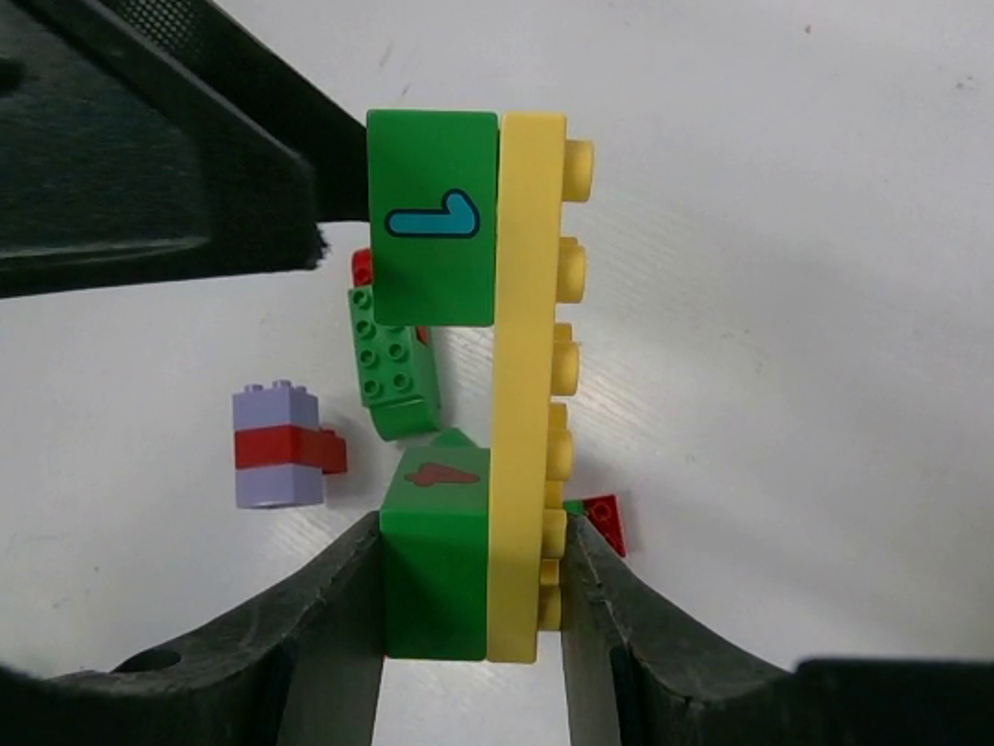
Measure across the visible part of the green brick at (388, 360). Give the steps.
True span ~ 4.1 cm
Edges: (356, 366), (433, 354)
Span in pixels = sqrt((433 - 356)**2 + (366 - 354)**2) = 78 px
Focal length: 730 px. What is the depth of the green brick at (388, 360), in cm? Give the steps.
Distance = focal length * true span / span in pixels = 730 * 4.1 / 78 = 38.4 cm
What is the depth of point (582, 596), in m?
0.102
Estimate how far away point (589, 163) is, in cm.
10.9
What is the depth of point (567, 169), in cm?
11.1
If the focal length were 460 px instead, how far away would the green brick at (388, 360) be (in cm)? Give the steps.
Distance = focal length * true span / span in pixels = 460 * 4.1 / 78 = 24.2 cm
